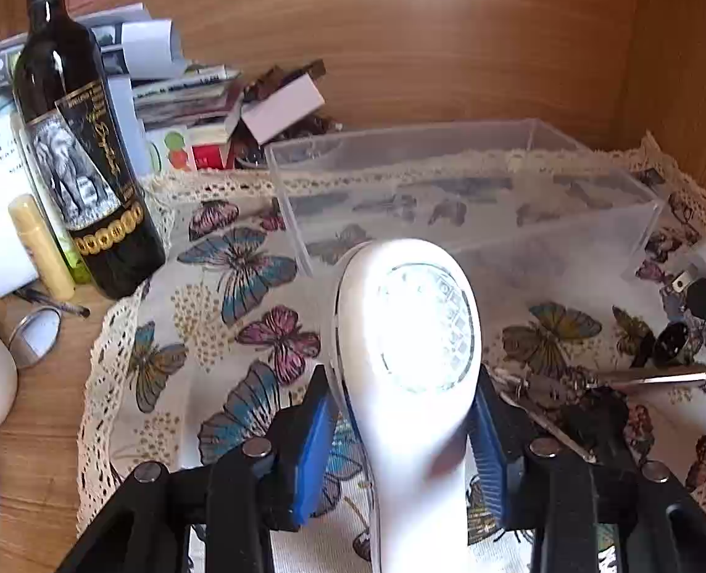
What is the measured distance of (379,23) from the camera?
12.94 inches

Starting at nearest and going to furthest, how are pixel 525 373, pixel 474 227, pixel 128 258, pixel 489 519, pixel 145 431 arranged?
pixel 489 519 → pixel 145 431 → pixel 525 373 → pixel 128 258 → pixel 474 227

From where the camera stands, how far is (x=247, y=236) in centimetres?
29.3

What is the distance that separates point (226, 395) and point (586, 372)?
0.689ft

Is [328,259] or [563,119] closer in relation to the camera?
[328,259]

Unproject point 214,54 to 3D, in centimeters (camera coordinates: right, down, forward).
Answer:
(-15.2, -23.6, 32.2)

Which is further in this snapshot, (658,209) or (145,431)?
(658,209)

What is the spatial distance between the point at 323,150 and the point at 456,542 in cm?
28.0

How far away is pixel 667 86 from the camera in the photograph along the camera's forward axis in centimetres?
30.4

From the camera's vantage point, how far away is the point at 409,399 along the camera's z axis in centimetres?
9.8

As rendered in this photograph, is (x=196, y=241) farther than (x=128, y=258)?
Yes

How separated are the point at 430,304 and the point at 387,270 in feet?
0.051

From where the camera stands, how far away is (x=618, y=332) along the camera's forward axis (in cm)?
21.3

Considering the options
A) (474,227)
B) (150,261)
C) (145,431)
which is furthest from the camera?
(474,227)

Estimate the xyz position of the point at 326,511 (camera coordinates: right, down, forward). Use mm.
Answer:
(-15, 101, 151)

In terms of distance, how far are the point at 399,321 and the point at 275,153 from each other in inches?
8.22

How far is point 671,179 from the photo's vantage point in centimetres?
33.6

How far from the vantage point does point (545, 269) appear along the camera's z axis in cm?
20.8

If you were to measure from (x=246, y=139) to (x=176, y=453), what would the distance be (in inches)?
10.64

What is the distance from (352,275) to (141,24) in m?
0.263

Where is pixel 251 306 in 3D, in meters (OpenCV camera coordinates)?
(-0.068, 0.013, 0.246)

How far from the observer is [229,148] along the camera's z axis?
311 millimetres

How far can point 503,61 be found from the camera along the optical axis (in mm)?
369
